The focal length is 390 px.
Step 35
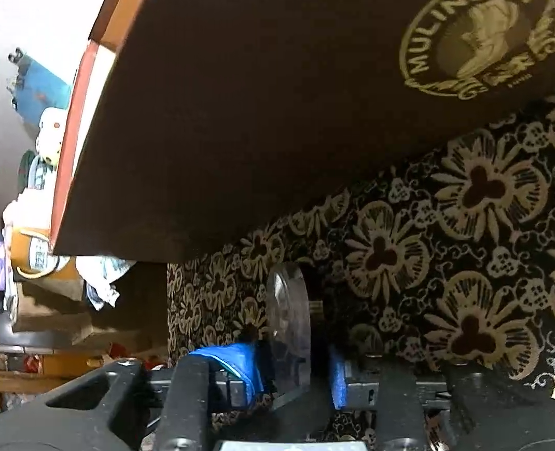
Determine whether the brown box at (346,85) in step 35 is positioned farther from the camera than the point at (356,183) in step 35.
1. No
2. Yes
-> 1
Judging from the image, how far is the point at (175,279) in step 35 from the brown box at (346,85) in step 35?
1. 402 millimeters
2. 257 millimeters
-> 2
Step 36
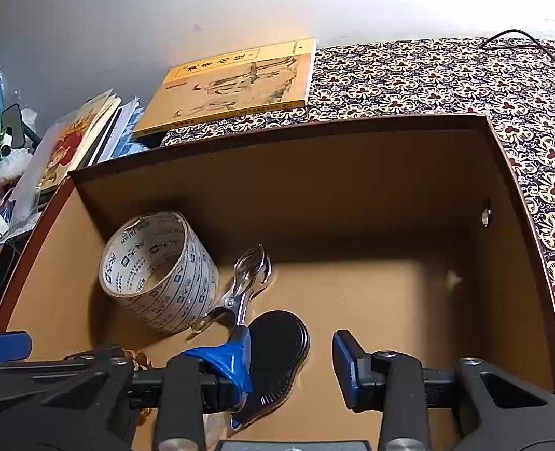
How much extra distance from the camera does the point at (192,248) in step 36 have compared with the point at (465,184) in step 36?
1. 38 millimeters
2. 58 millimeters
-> 1
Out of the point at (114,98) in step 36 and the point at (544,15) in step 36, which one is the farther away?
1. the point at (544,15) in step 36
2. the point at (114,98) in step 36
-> 2
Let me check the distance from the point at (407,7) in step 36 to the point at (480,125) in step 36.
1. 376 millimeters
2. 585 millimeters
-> 1
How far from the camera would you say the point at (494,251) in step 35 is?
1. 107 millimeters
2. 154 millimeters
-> 1
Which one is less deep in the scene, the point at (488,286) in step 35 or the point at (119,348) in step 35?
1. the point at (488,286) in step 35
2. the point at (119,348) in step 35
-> 1
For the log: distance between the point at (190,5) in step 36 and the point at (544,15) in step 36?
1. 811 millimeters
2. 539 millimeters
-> 2
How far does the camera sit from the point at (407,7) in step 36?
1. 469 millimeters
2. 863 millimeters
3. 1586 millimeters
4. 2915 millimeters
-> 1
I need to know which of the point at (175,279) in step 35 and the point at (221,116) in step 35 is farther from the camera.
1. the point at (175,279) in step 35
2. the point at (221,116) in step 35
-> 1
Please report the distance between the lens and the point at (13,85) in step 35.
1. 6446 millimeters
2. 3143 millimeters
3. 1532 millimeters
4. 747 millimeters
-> 4
